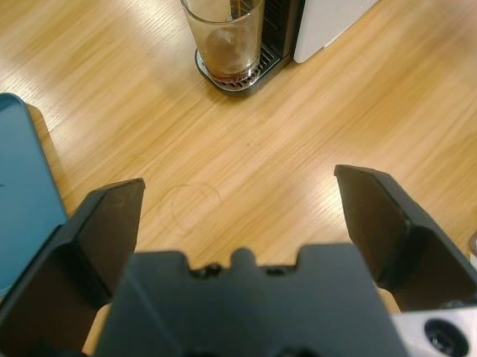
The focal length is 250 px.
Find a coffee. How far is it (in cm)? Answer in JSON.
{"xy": [229, 51], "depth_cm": 22.7}
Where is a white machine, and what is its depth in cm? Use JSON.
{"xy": [337, 8], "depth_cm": 25.2}
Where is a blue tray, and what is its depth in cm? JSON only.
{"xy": [3, 194], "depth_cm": 29.0}
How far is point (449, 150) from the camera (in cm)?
27.6
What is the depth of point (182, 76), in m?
0.306
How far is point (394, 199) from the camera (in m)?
0.082
